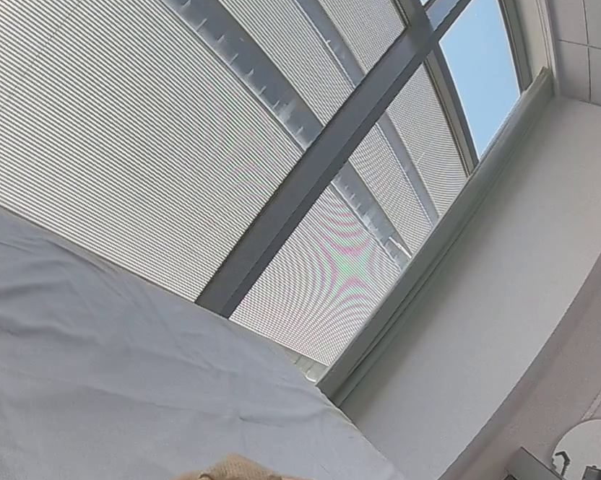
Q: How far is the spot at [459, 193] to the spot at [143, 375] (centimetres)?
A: 220 cm
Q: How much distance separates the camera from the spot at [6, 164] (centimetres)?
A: 90 cm
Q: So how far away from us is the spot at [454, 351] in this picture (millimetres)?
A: 2029 mm
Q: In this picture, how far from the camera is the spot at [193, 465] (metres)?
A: 0.46 m
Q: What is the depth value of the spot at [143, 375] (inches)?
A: 24 in
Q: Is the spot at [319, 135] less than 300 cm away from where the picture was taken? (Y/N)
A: Y
